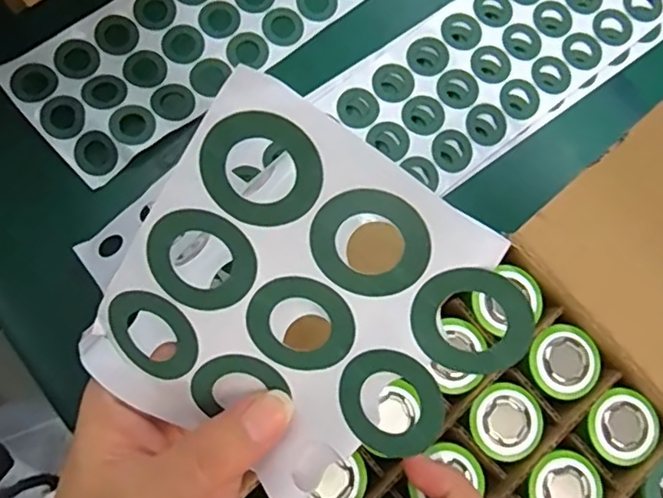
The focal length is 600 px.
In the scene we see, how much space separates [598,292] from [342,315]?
15.0cm

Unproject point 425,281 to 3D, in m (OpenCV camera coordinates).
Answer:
(0.025, 0.009, 0.161)

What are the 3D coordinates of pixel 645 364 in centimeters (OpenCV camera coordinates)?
(13.8, 5.0, 26.7)

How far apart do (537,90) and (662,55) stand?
0.360 feet

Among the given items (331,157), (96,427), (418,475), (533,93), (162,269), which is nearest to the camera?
(331,157)

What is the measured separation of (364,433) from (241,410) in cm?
3.8

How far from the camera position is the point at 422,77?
0.445m

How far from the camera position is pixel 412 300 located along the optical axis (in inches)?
6.46

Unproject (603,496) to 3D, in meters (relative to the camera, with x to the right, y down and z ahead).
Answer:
(0.118, 0.107, 0.266)

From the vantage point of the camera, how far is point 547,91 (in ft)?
1.485

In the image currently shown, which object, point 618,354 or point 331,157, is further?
point 618,354

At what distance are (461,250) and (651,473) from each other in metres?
0.181

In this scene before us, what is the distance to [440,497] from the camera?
241 mm

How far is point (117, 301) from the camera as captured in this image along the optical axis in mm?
186

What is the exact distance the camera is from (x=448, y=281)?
0.524 ft

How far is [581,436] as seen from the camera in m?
0.269

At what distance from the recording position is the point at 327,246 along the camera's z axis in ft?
0.531

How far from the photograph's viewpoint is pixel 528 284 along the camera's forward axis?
27.6 centimetres

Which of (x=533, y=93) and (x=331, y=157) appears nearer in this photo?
(x=331, y=157)

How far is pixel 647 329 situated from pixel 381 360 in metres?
0.156

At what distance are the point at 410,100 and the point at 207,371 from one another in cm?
31.0

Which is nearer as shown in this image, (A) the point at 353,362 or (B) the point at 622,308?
(A) the point at 353,362

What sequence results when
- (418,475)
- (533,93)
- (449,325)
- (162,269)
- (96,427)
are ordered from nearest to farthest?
(162,269), (96,427), (418,475), (449,325), (533,93)
